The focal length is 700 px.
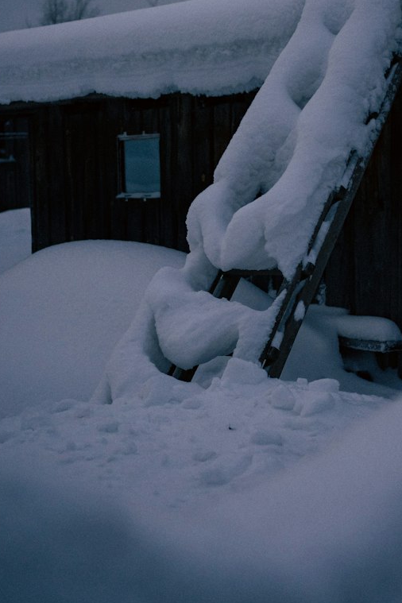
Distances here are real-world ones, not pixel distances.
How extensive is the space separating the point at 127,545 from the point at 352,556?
300mm

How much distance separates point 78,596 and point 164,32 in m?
6.74

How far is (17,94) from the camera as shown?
8.28 metres

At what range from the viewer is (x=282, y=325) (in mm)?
4497

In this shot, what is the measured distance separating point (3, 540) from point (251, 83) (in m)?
6.12

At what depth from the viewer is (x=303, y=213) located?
14.8 ft

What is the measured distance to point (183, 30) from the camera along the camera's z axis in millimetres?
6756

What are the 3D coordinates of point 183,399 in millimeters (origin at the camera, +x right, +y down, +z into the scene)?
(-88, 518, 3957)

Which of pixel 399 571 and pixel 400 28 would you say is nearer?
pixel 399 571

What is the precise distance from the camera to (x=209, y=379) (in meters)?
4.41

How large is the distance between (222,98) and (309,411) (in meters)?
4.62

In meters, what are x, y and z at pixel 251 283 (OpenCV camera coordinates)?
(0.50, -0.19, 6.86)

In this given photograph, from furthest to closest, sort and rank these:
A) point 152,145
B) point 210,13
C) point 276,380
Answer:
point 152,145 → point 210,13 → point 276,380

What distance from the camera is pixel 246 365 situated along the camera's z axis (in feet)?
13.4

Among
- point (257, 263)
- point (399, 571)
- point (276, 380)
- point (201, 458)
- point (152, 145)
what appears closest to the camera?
point (399, 571)

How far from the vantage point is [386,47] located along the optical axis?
16.1 ft

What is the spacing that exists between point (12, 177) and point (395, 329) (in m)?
18.1

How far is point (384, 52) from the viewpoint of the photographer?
491 cm

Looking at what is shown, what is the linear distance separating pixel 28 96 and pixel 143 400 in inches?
213

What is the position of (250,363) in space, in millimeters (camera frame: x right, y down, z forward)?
(295, 347, 4131)

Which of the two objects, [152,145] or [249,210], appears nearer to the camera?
[249,210]

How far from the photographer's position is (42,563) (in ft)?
3.11

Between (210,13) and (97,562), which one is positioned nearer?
(97,562)
